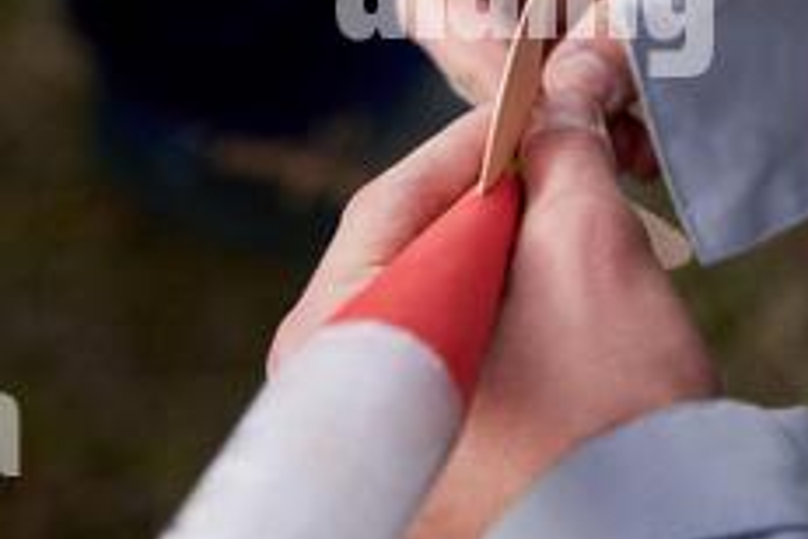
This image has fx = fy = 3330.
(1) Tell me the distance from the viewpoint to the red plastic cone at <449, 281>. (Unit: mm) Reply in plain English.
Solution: Maybe 792 mm.
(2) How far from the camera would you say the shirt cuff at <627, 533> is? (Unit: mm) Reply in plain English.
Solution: 781 mm from the camera.
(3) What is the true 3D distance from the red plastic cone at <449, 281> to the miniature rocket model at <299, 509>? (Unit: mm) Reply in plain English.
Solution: Somewhere around 95 mm.
